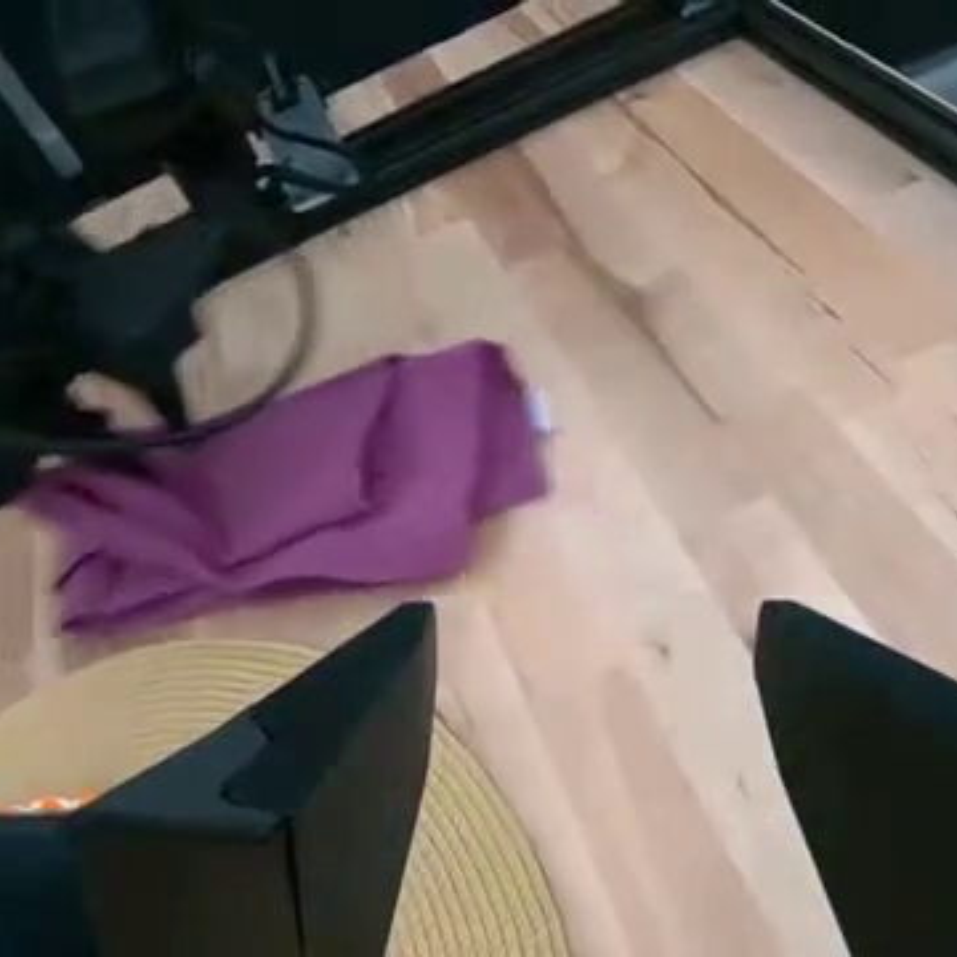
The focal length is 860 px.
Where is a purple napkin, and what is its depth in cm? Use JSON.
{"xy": [333, 495], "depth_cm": 42.0}
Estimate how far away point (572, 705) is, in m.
0.337
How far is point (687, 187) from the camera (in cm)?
51.2
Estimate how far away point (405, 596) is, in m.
0.392
